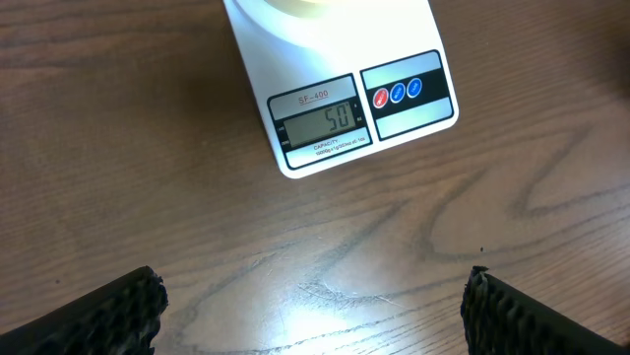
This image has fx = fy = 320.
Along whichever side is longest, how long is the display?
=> approx. 5.1 cm
